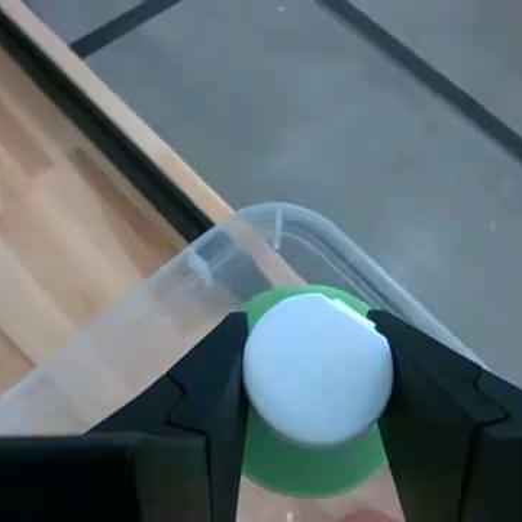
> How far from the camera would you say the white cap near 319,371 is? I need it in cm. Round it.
8
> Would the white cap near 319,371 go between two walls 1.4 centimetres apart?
no
